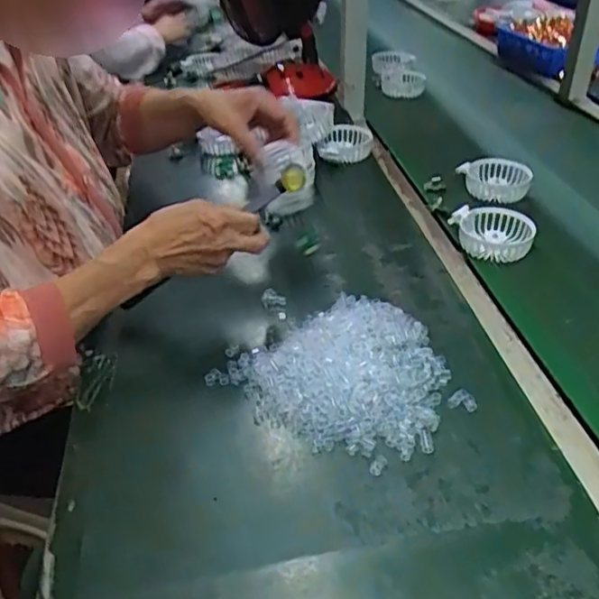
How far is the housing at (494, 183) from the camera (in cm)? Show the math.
Opposite edges: (455, 170), (532, 182)
Real size ≈ 11.8 cm
Apparent size = √((532 − 455)² + (182 − 170)²) = 78 px
Focal length ≈ 610 px
Depth = focal length × real size / apparent size = 610 × 11.8 / 78 = 92.3 cm
